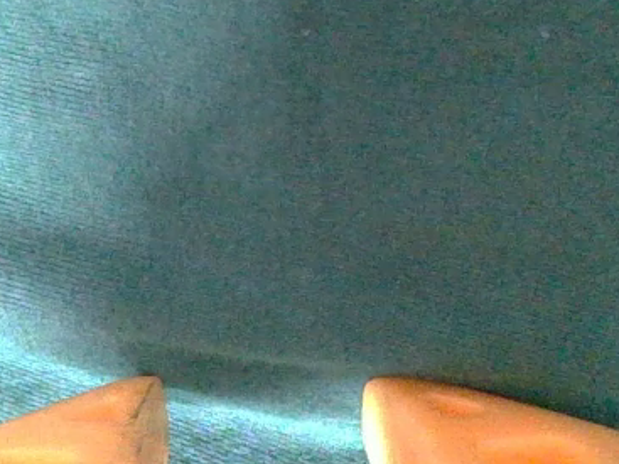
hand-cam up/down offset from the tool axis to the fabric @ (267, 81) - 4.8 centimetres up
